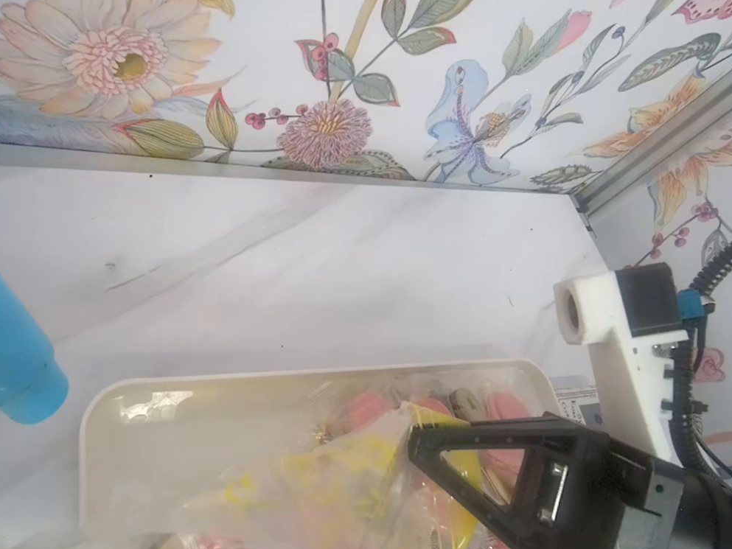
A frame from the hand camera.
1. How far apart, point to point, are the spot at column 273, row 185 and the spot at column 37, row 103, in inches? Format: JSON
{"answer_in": 7.2}
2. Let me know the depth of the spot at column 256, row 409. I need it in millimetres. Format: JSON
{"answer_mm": 322}
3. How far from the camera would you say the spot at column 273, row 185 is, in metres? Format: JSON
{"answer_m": 0.442}
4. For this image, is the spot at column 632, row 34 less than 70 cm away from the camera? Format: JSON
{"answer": true}
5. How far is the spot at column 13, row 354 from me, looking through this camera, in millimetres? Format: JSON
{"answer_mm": 160}
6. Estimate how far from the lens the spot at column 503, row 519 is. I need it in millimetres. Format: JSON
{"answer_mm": 234}
